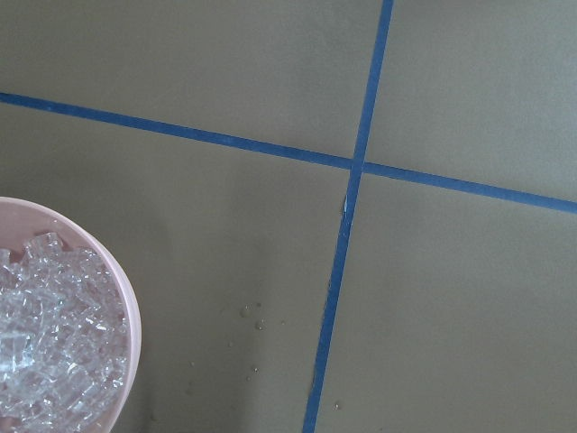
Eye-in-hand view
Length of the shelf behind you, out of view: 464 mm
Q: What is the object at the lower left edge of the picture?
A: It is a round pale pink container, partly out of frame, filled with clear, glassy pieces.
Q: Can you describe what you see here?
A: A pale pink round container of clear chunks sits at the left on a grey-brown tiled surface with blue lines and a few small droplets.
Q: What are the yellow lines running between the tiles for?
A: The lines are blue, not yellow.
Q: Which one is less deep in the scene, point (187, 143) or the ice at (50, 335)?
A: the ice at (50, 335)
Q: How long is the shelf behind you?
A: The shelf behind me is 464 mm long.
